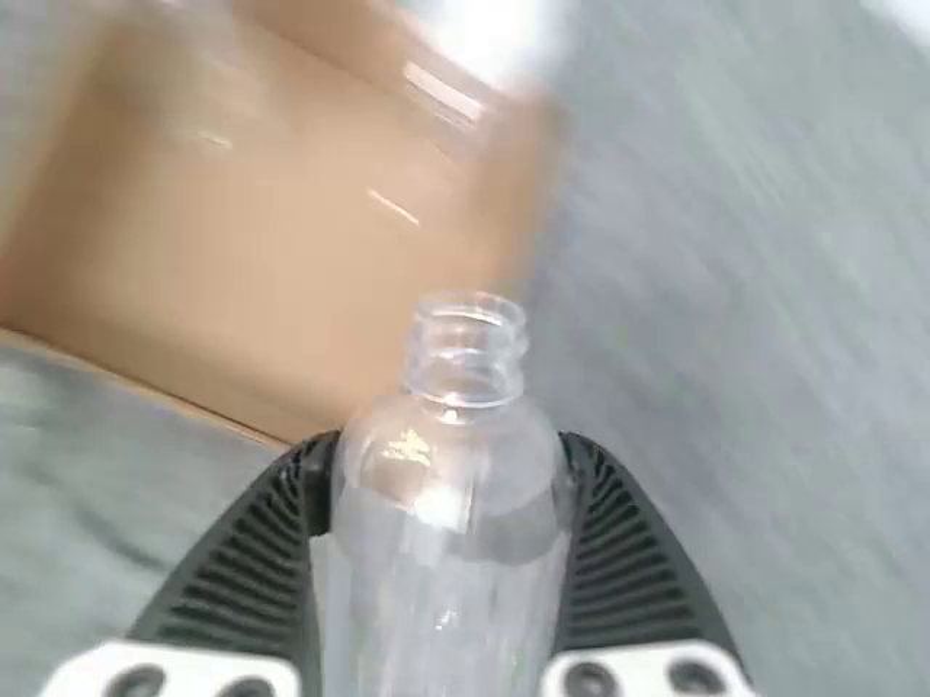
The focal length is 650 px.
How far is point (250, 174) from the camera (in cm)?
26.4
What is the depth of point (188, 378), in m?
0.25
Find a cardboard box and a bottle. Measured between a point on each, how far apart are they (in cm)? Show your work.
Cardboard box: at (227, 235), depth ~ 25.9 cm
Bottle: at (409, 533), depth ~ 11.9 cm
Offset in the image plane ~ 11.7 cm
Depth offset = 25.9 - 11.9 = 14.0 cm
Total distance = sqrt(offset in the image plane**2 + depth offset**2) = sqrt(11.7**2 + 14.0**2) = 18.2 cm
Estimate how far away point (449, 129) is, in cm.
28.0
